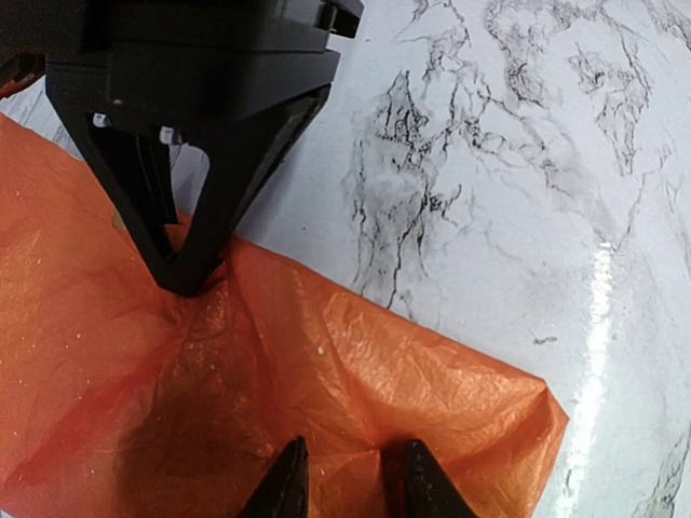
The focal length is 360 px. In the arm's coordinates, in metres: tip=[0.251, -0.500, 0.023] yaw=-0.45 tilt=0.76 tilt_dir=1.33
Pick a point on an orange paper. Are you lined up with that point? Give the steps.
Orange paper: pixel (152, 401)
Going straight down, the gripper lands at: (355, 455)
Gap right in the picture ~ -0.069 m
Gap up in the picture ~ 0.011 m
Picture right, in the arm's axes = (cos(yaw), sin(yaw)) = (cos(-0.45), sin(-0.45)) = (0.900, -0.435)
Picture up, in the arm's axes = (-sin(yaw), cos(yaw)) = (0.435, 0.900)
Move = gap right * picture right + gap up * picture up = -0.069 * (0.900, -0.435) + 0.011 * (0.435, 0.900) = (-0.057, 0.040) m
Target = tip + move = (0.251, -0.500) + (-0.057, 0.040) = (0.194, -0.460) m
Distance to move = sqrt((-0.057)**2 + 0.040**2) = 0.070 m
Lined up (within 0.02 m)? 0.070 >= 0.02, so no
